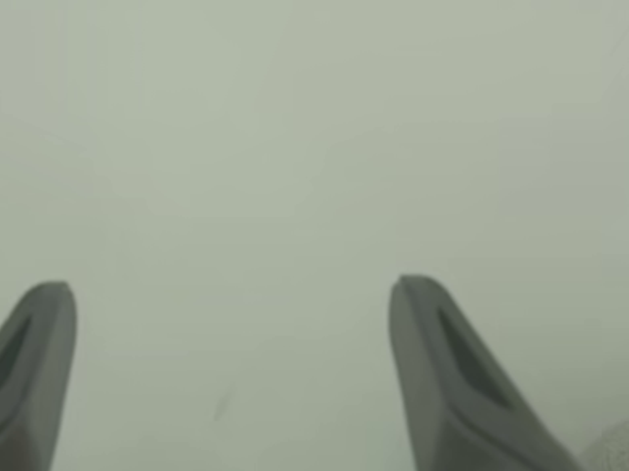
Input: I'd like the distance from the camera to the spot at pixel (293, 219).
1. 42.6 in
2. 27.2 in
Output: 2.
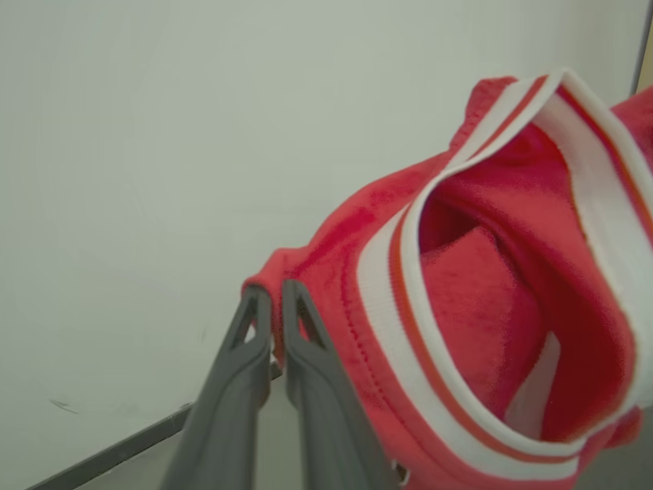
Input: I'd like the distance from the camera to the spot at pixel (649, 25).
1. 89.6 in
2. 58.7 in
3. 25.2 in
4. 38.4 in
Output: 2.
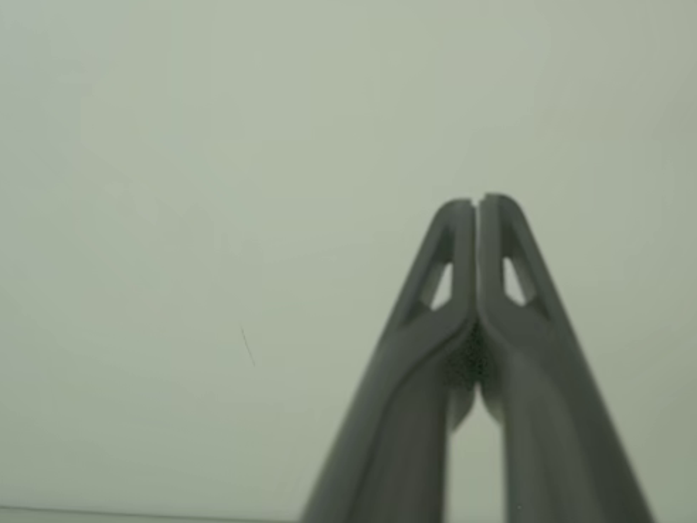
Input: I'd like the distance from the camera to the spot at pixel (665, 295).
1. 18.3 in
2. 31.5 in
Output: 2.
